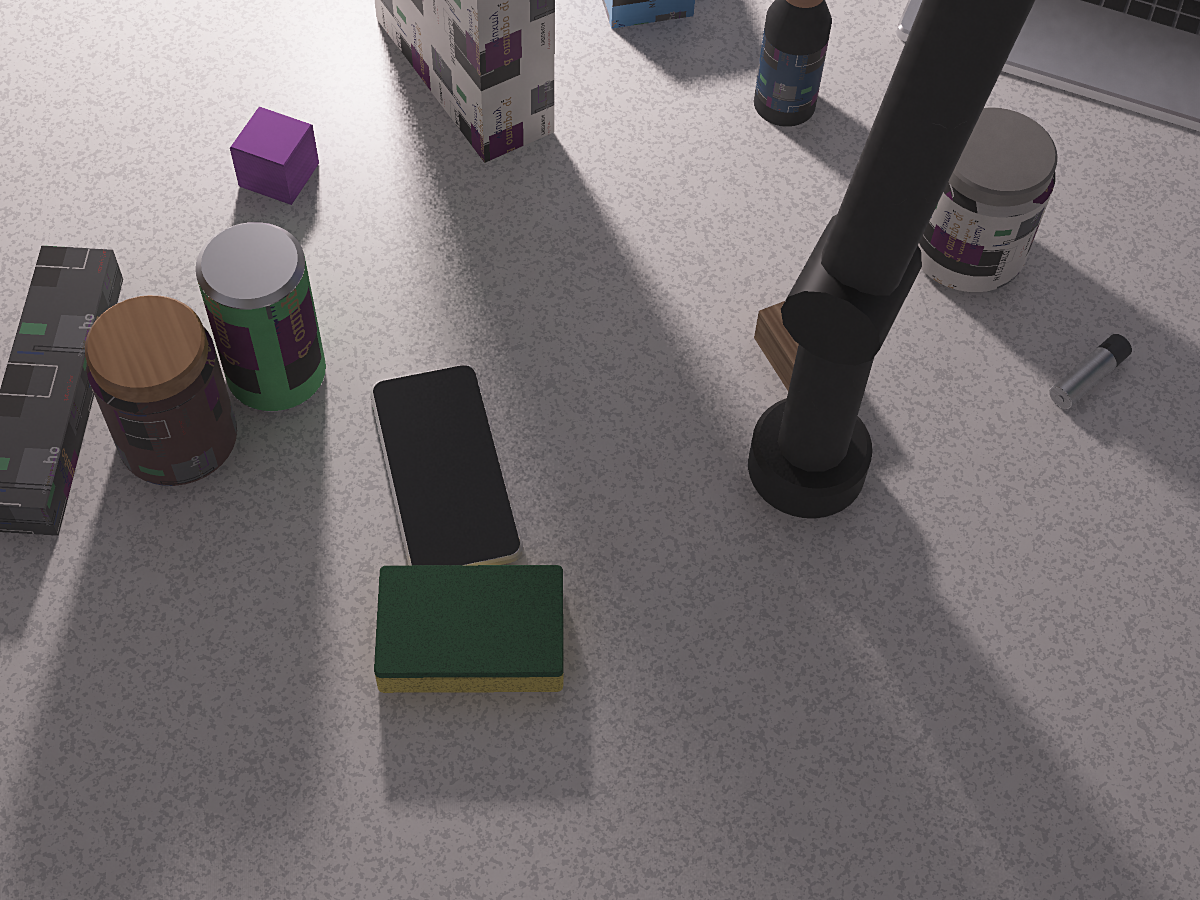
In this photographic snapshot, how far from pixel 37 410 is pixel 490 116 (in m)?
0.369

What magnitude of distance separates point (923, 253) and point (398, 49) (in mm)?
429

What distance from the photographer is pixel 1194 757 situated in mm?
1008

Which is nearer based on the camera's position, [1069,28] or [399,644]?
[399,644]

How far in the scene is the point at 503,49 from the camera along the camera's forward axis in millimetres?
1150

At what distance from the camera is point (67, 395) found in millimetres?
1080

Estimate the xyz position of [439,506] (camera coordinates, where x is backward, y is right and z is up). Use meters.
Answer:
(-1.075, -0.101, -0.036)

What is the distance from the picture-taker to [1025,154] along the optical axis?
3.644 ft

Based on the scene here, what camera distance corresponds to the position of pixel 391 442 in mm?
1099

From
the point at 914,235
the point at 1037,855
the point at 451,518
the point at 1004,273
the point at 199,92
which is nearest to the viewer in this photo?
the point at 914,235

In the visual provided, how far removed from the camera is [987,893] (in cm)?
96.2

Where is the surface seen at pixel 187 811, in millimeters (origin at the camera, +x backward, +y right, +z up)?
(-975, -237, -207)

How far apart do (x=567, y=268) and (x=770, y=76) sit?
20.7cm

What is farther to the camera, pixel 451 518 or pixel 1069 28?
pixel 1069 28

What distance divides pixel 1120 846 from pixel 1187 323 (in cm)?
38.7

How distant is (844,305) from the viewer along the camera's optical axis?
901 mm

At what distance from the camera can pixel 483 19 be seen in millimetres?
1116
